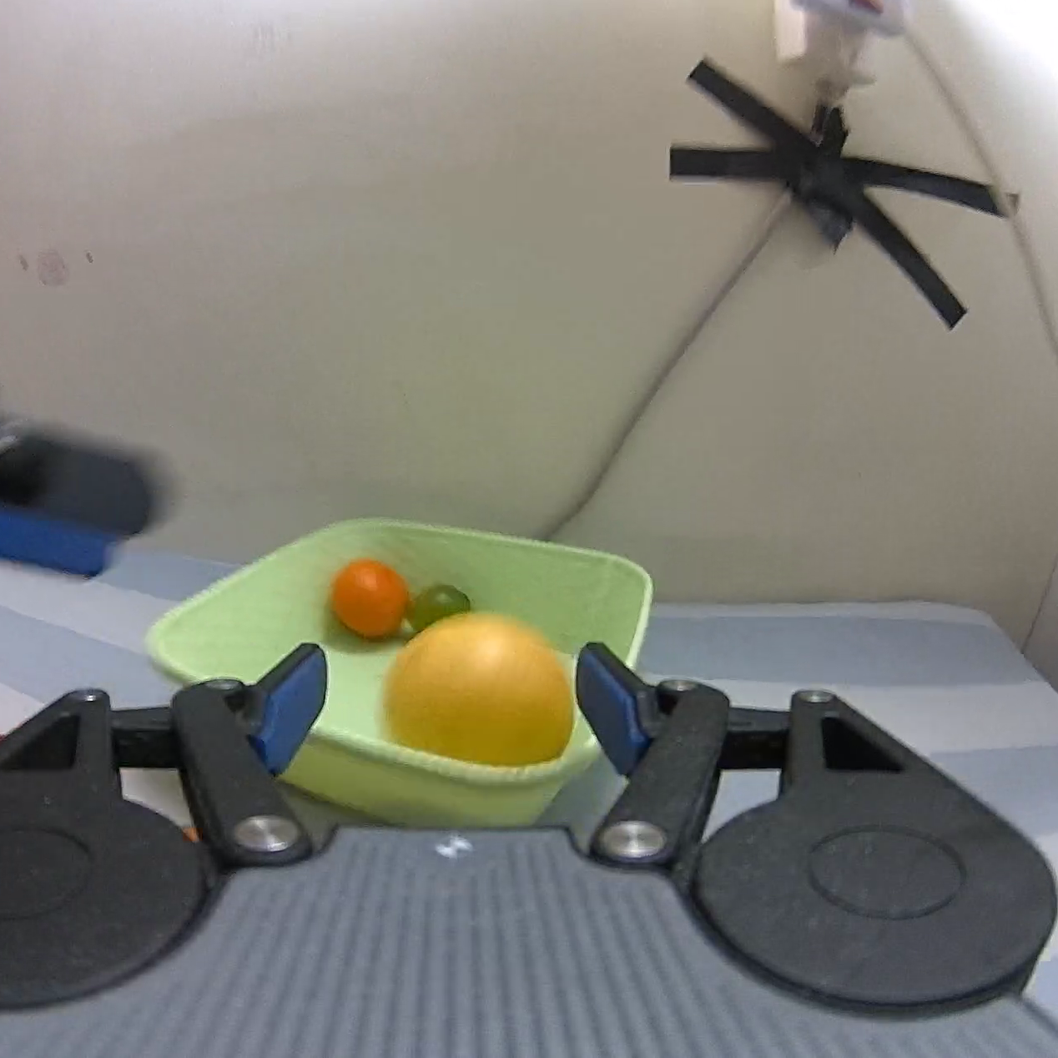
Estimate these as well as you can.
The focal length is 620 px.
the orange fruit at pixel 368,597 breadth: 0.041 m
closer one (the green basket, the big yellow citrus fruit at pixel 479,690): the big yellow citrus fruit
